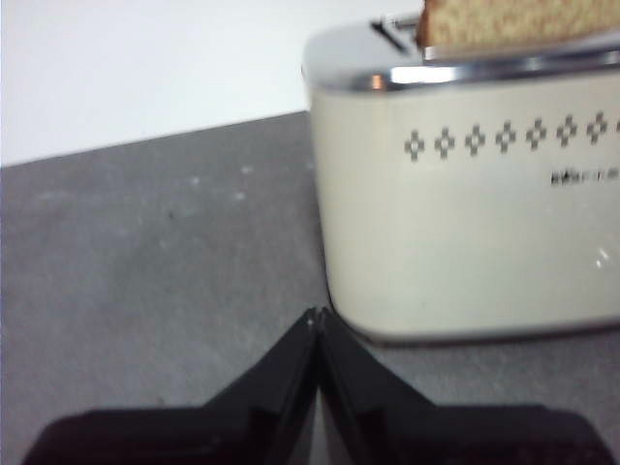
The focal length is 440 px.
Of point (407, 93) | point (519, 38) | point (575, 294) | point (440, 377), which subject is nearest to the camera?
point (407, 93)

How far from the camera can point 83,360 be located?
1.028 ft

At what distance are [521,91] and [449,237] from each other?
0.07 metres

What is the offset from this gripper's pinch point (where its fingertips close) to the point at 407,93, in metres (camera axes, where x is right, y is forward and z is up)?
(0.038, 0.051, 0.085)

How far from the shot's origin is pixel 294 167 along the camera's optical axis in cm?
54.6

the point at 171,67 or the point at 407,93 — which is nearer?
the point at 407,93

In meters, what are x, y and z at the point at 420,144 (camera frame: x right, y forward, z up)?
(0.046, 0.195, 0.039)

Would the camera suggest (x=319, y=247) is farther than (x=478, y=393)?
Yes

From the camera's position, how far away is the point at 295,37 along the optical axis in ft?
2.18

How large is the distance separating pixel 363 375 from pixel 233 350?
0.762ft

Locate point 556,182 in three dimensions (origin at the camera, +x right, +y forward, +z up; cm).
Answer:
(11.2, 20.7, 2.4)

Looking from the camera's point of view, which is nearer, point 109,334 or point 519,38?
point 519,38

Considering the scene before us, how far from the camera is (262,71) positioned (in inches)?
26.77

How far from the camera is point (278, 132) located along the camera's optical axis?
0.65 metres

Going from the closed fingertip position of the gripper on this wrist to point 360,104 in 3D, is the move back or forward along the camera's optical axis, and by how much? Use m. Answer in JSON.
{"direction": "forward", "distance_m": 0.057}

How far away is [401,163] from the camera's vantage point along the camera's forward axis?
0.659 ft

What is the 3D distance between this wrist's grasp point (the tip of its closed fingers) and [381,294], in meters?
0.12

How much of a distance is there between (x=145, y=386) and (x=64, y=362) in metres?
0.07

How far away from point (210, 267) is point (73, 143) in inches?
16.86

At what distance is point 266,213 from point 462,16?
28.7 cm

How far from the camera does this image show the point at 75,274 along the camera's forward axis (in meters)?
0.40

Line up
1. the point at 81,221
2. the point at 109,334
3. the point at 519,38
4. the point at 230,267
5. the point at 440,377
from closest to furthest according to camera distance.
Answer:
1. the point at 519,38
2. the point at 440,377
3. the point at 109,334
4. the point at 230,267
5. the point at 81,221

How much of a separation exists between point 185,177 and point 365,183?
397 millimetres

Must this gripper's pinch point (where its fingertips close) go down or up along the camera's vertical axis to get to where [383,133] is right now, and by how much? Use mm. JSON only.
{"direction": "up", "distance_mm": 71}

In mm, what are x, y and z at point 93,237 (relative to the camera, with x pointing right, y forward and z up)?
(-230, 455, -5)

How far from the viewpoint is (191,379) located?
0.29 meters

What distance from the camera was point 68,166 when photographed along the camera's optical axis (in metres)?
0.63
